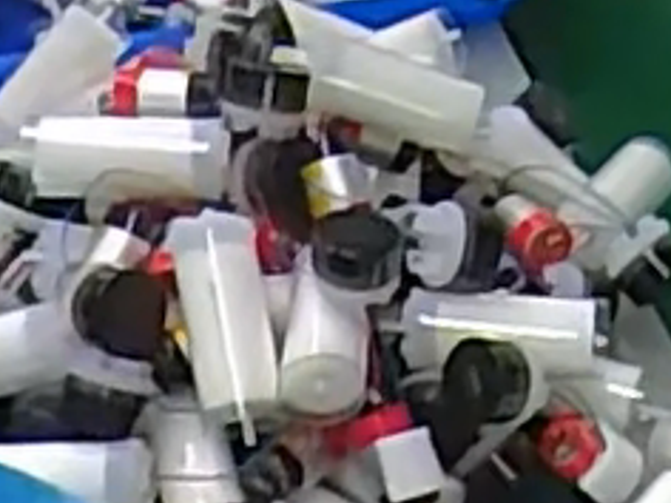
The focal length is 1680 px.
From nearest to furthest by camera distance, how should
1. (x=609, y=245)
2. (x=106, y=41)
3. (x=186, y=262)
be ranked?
(x=186, y=262) < (x=609, y=245) < (x=106, y=41)

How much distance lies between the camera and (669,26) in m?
0.73

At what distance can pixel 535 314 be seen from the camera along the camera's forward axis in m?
0.42

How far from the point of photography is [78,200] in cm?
44.4

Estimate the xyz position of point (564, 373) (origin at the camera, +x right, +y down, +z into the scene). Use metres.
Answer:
(0.058, 0.031, 0.423)

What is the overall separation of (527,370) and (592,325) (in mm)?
31

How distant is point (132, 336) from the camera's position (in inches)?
16.13

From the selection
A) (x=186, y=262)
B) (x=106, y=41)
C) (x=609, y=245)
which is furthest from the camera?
(x=106, y=41)

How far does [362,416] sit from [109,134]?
4.06 inches

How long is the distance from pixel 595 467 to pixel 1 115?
0.22m

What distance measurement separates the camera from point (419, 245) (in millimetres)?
419

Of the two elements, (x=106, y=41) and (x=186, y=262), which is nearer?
(x=186, y=262)

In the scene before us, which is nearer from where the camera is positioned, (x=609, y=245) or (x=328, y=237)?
(x=328, y=237)

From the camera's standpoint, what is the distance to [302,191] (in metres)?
0.43

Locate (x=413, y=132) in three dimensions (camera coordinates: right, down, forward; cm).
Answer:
(2.1, -3.3, 46.1)

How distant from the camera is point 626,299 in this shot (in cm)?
47.6

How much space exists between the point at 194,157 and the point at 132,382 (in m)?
0.06

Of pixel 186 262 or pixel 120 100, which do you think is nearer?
pixel 186 262

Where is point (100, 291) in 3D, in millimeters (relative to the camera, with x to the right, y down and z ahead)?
(-56, 10, 404)

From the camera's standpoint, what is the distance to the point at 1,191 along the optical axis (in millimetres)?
463

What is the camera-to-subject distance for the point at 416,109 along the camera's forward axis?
0.46 m
